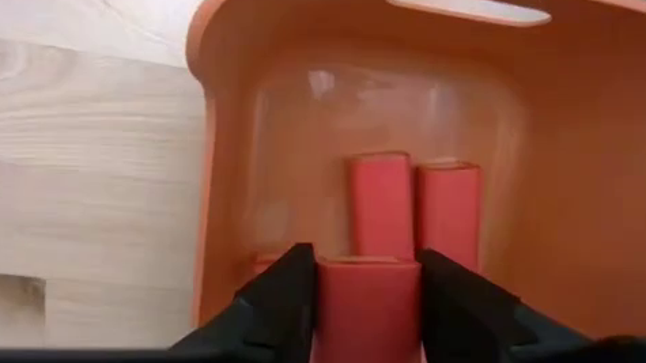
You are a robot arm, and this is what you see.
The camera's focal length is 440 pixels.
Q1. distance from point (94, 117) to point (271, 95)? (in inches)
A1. 2.8 in

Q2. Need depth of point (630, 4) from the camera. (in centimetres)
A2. 10.2 cm

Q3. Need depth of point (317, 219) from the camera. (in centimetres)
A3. 19.2 cm

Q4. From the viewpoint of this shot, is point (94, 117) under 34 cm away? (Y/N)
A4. Y

